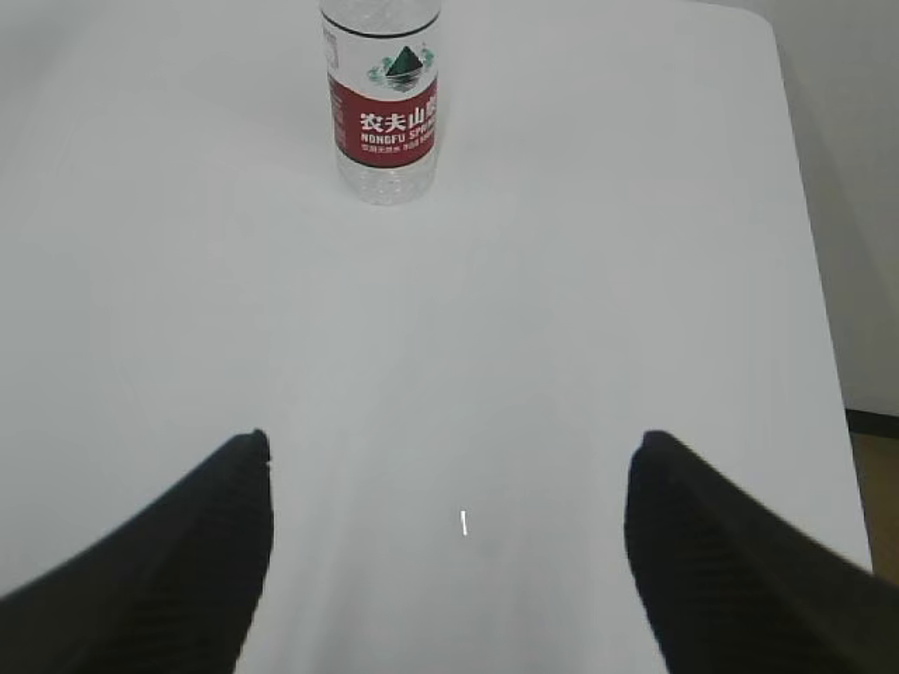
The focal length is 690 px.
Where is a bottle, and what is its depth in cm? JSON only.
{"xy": [382, 48], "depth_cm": 35.4}
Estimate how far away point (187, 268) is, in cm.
40.9
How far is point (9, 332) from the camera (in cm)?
37.6
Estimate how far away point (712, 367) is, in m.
0.395
